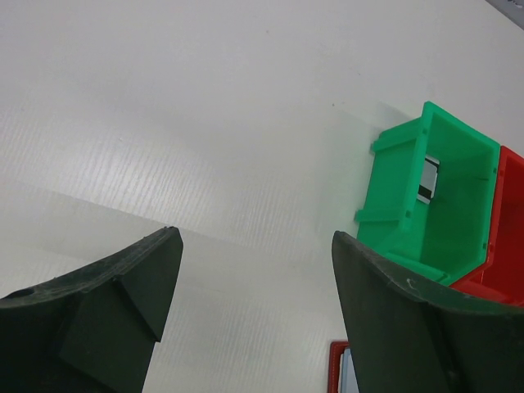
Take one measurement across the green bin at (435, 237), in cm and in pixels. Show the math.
Real size ≈ 13.2 cm
Edges: (371, 178), (491, 206)
Size in pixels = √((491 - 371)² + (206 - 178)²) = 123 px
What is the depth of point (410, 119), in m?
0.422
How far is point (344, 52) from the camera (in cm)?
39.2
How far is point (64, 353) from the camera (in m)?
0.065
